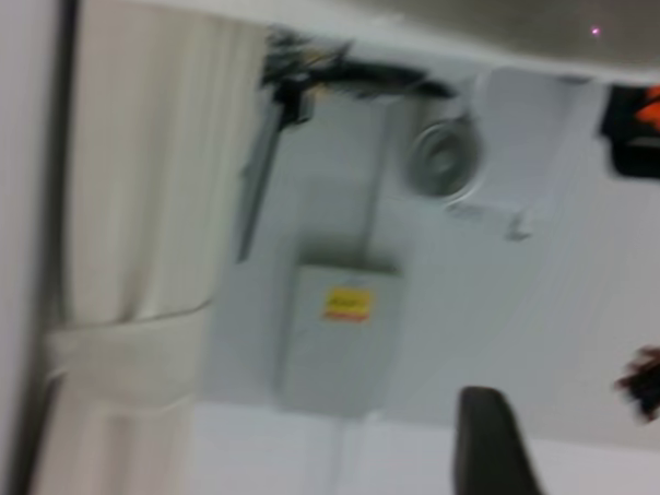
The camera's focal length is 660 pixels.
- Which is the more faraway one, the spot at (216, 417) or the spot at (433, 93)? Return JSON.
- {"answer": "spot at (216, 417)"}
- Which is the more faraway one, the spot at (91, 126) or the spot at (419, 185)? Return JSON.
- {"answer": "spot at (419, 185)"}
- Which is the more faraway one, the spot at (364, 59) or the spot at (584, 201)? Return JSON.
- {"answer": "spot at (584, 201)"}
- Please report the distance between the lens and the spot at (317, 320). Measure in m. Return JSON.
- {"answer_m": 3.29}
